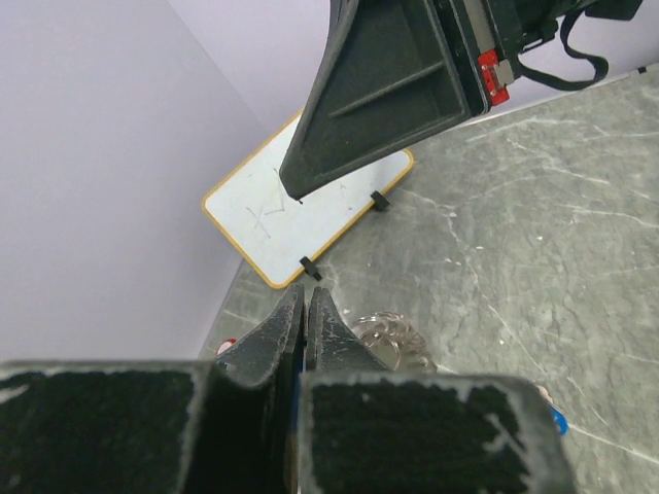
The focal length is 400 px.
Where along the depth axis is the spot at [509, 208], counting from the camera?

About 50.4 centimeters.

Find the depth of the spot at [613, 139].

It's 48.5 centimeters away.

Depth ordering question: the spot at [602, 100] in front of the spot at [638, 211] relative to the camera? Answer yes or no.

no

